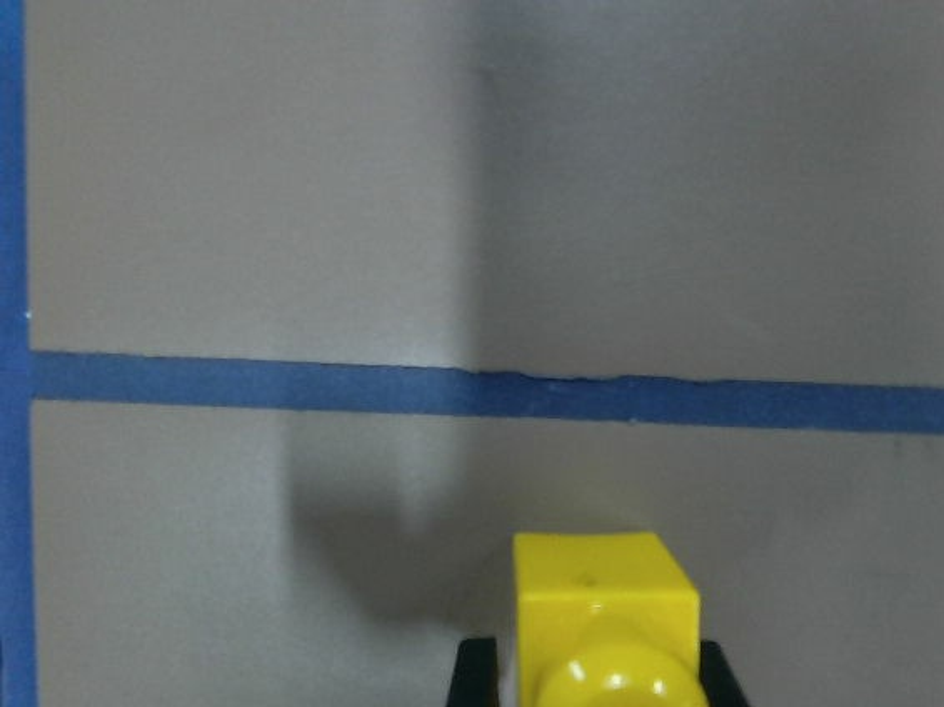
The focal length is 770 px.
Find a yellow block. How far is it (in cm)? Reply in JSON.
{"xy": [612, 704], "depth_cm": 12.0}
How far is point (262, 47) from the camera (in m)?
0.153
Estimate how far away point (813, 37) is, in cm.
15.7
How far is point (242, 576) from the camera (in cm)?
16.5
